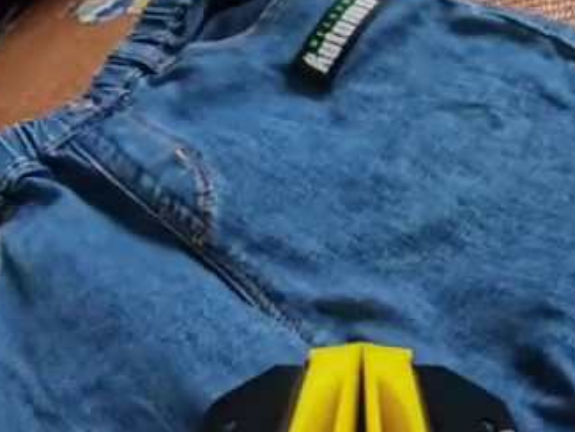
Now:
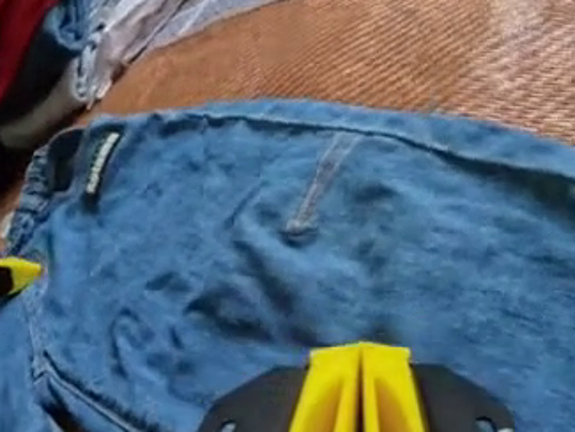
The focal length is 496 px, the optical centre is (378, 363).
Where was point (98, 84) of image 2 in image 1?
out of view
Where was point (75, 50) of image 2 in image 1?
out of view
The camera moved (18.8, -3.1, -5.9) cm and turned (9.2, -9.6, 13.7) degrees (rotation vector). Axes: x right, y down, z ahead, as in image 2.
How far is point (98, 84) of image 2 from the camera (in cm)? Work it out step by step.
Same point in image 1: out of view, so can't triangulate
Estimated depth ≈ 51.2 cm
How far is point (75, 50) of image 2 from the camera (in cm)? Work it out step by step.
Same point in image 1: out of view, so can't triangulate
Estimated depth ≈ 47.5 cm
